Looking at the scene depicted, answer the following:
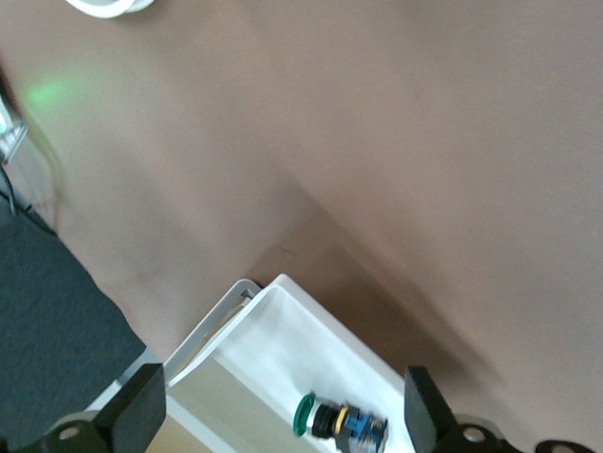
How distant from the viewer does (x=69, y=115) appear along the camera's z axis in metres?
0.478

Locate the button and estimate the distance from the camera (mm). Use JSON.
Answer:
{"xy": [342, 429], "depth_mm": 378}

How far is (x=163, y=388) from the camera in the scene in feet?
0.497

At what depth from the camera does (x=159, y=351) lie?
0.783m

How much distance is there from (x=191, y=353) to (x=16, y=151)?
0.450 m

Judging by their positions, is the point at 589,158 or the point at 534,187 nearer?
the point at 589,158

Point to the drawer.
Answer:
(286, 334)

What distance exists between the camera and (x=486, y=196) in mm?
267

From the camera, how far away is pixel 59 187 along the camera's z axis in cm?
60.0

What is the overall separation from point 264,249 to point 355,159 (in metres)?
0.165

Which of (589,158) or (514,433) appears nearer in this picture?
(589,158)

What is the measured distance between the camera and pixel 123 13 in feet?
1.032

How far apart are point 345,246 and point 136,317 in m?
0.531

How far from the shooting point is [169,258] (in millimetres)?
548

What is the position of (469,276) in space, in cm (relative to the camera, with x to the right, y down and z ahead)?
(12.9, 3.9, 31.0)

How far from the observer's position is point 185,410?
1.230 ft

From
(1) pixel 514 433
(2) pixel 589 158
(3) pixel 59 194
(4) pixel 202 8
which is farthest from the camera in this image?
(3) pixel 59 194

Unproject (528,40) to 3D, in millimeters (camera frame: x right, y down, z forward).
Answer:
(118, -96, 208)

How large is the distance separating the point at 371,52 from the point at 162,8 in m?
0.177
